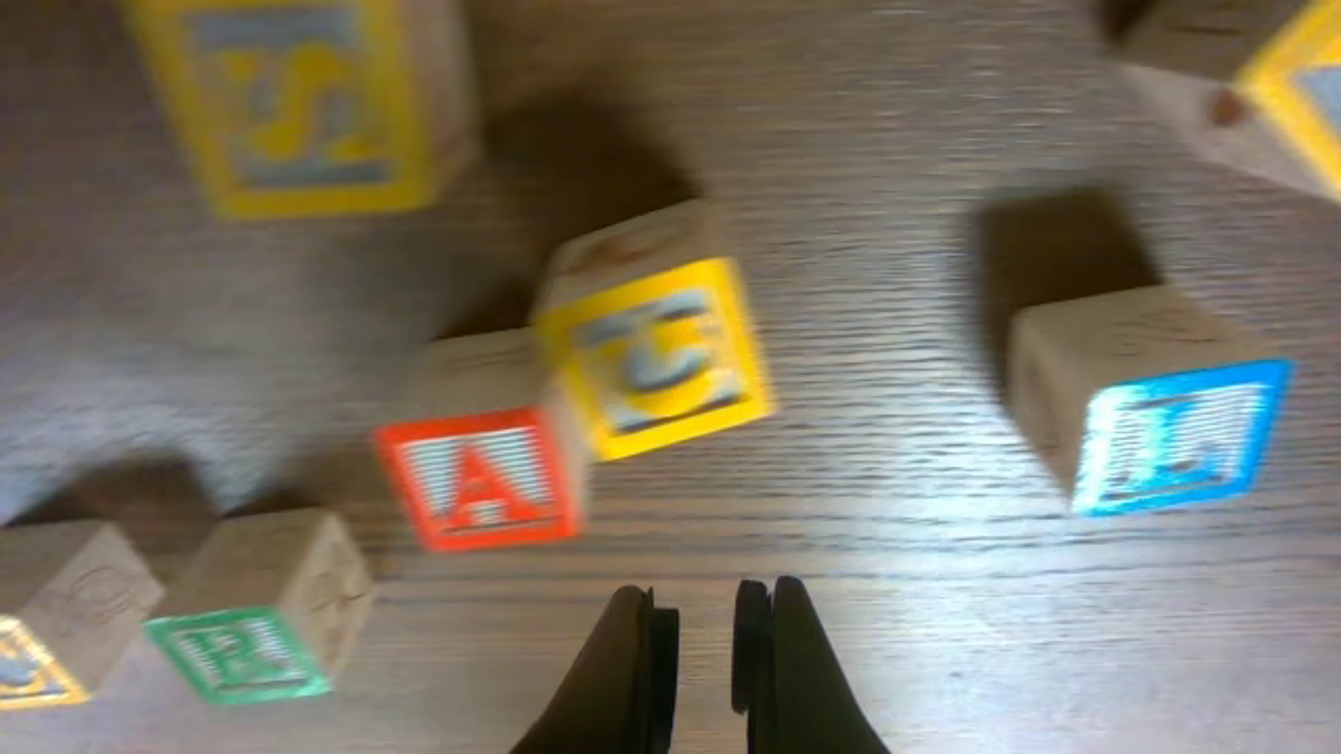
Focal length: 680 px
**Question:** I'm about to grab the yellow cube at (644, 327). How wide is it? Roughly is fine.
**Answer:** 3 centimeters

